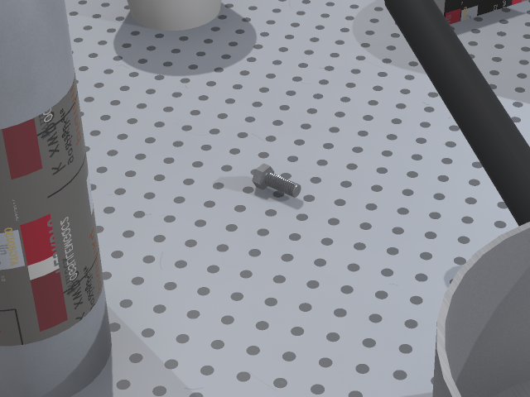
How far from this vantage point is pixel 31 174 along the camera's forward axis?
1.477 feet

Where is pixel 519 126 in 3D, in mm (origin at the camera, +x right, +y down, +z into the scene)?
(154, -44, 696)

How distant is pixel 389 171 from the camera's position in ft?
2.17

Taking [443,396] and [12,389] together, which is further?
[12,389]

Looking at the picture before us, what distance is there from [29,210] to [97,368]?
107mm

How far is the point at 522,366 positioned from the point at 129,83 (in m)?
0.34

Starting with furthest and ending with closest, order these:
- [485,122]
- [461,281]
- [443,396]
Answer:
[485,122]
[461,281]
[443,396]

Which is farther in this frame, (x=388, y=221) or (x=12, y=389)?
(x=388, y=221)

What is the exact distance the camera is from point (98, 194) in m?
0.65

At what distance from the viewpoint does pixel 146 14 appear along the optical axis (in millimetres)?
794

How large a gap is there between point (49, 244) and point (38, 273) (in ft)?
0.05

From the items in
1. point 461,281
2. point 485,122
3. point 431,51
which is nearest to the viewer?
point 461,281

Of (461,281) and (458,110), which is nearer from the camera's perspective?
(461,281)

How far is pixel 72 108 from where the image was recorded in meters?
0.46

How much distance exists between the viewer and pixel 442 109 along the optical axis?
0.71 meters

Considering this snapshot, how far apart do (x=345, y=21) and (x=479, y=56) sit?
9.9 centimetres

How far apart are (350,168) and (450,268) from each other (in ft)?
0.33

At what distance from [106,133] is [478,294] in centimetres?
30.6

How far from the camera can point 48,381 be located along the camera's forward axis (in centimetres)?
51.4

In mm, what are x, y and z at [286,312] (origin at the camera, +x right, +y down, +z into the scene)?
(11, 56, 569)

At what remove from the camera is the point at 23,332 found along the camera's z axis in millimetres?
492

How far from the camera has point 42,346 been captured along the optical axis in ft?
1.64

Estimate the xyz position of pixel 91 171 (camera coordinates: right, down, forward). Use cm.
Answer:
(-10.1, -1.6, 66.7)
